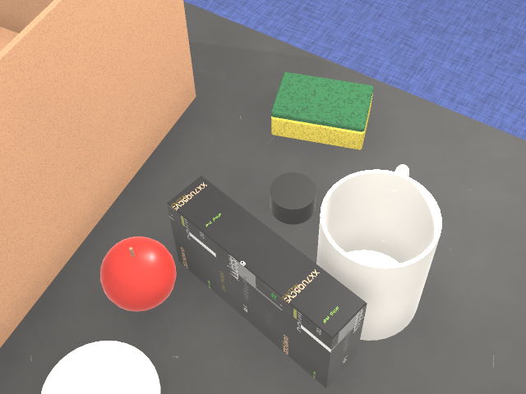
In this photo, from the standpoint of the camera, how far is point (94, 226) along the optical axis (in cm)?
64.8

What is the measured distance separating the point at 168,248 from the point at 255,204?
0.289ft

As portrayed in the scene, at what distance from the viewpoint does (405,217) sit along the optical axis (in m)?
0.57

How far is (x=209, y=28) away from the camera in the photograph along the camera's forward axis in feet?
2.64

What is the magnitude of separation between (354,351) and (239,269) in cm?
11.2

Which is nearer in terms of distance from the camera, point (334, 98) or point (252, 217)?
point (252, 217)

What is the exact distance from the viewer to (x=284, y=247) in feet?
1.74

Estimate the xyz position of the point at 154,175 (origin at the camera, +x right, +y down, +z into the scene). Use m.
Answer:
(-0.101, -0.020, 0.683)

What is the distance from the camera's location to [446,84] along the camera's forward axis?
2.04 metres

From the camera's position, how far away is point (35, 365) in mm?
571

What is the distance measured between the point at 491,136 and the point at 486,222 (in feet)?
0.34

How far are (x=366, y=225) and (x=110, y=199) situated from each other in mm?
232

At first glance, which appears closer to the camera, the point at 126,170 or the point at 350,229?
the point at 350,229

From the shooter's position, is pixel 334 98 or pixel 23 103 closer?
pixel 23 103

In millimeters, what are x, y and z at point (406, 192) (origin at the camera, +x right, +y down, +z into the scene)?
(107, -3, 545)

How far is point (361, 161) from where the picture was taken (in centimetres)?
68.8

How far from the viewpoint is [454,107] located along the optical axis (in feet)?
6.52
